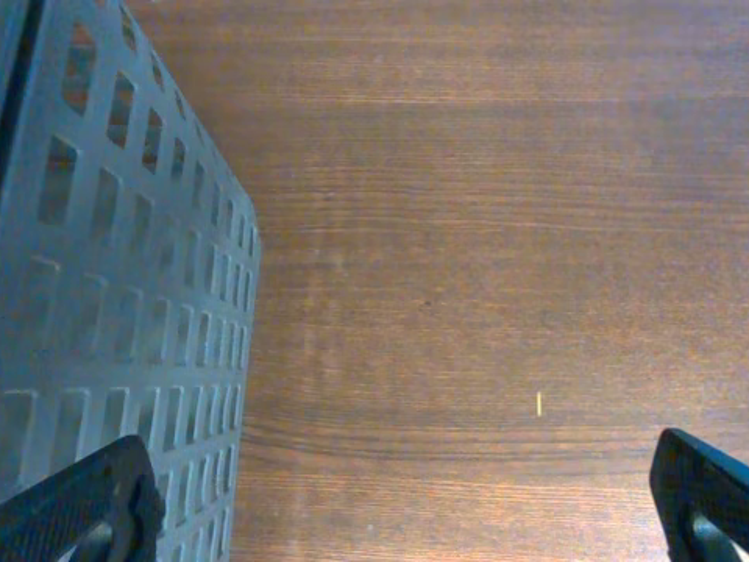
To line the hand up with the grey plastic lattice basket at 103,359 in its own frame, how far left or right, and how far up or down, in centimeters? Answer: left: 10.2 centimeters, then down: 2.6 centimeters
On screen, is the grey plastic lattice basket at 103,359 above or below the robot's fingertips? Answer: above
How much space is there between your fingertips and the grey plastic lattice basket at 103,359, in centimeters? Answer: 12.6 centimeters
